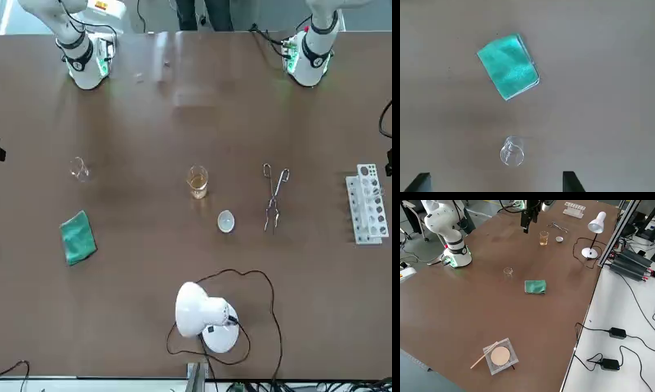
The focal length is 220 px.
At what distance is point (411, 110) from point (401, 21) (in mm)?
243

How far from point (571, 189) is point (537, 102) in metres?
0.48

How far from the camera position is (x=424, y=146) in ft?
2.07

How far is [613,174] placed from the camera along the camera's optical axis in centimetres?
63.8

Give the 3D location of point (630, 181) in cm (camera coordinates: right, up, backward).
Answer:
(28.6, -23.8, -64.1)

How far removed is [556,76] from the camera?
1.926 ft

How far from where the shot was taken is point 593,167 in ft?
2.08

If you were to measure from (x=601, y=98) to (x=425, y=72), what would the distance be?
18.77 inches

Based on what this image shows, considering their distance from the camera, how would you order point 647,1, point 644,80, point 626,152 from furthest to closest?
point 626,152, point 644,80, point 647,1

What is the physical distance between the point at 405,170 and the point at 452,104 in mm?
260

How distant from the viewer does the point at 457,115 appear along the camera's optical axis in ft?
2.01

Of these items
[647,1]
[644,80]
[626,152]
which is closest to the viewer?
[647,1]

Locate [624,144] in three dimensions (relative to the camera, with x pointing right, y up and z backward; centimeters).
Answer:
(26.1, -13.1, -62.0)

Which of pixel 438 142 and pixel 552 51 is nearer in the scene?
pixel 552 51

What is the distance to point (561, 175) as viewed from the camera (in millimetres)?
641

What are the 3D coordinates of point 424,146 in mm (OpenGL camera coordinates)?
(-304, -147, -631)

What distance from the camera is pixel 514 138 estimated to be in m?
0.62

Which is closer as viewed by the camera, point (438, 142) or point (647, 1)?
point (647, 1)

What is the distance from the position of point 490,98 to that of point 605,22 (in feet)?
1.14

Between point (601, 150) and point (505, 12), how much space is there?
445mm

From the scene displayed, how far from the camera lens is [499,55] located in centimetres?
55.8

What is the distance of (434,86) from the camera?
23.50 inches

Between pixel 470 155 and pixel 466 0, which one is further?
pixel 470 155
